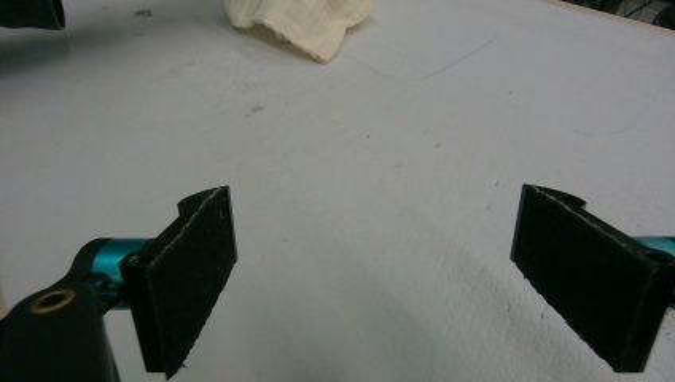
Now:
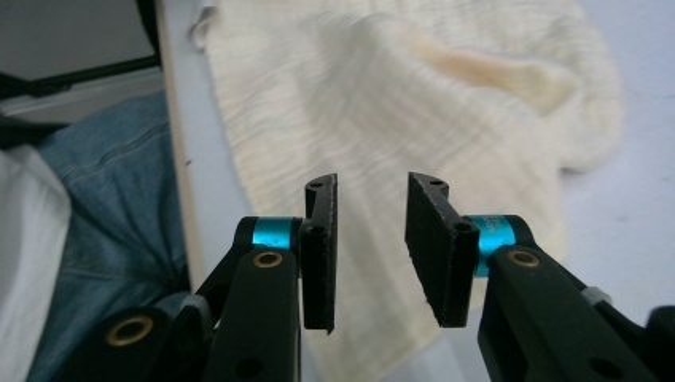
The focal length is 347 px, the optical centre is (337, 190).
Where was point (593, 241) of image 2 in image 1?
[380, 187]
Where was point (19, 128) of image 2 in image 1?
out of view
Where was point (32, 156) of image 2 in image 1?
out of view
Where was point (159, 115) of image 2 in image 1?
out of view
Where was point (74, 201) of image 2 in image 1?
out of view
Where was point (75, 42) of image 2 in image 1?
out of view
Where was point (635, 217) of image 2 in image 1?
[408, 162]
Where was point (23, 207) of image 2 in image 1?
out of view
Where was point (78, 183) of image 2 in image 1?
out of view
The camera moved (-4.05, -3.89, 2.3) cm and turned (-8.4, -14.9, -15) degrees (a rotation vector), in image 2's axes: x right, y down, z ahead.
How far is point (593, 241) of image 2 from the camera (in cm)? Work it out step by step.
In image 1: (380, 187)
Lens distortion: small
Corrected for the turn = (380, 187) rotated by (8.4, 14.9, 15) degrees = (483, 159)
Disparity in x = 483 − 593 = -110 px
Pixels from centre = 483 − 337 = 146 px
Depth = (focal length × move right − pixels from centre × move ahead) / disparity = (347 × (-4.05) − 146 × 2.3) / (-110) = (-1405.35 − 335.8) / (-110) = -1741.15 / (-110) = 15.8 cm
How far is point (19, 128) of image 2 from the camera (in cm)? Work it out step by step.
In image 1: out of view, so can't triangulate
Depth by eye ≈ 30.8 cm
